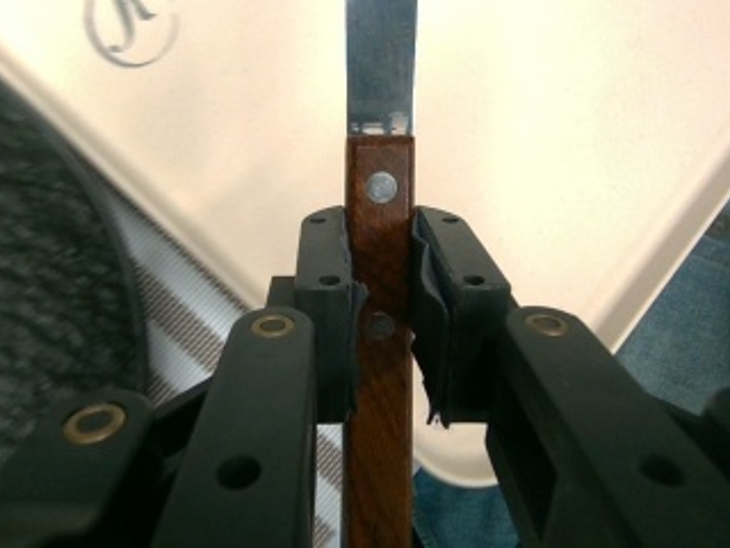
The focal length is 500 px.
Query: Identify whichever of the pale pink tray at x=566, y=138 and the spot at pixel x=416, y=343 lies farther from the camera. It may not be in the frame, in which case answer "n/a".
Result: The pale pink tray at x=566, y=138
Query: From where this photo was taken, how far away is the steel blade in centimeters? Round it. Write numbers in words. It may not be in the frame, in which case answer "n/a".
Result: Nine centimetres
